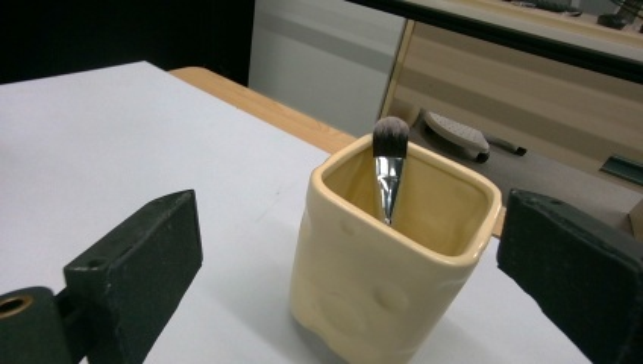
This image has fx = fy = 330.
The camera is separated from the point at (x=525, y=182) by 64 inches.
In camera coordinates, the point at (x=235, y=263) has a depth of 9 inches.
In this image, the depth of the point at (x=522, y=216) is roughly 3 inches.
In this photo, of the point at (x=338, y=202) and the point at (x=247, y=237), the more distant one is the point at (x=247, y=237).
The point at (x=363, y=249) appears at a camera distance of 6 inches.
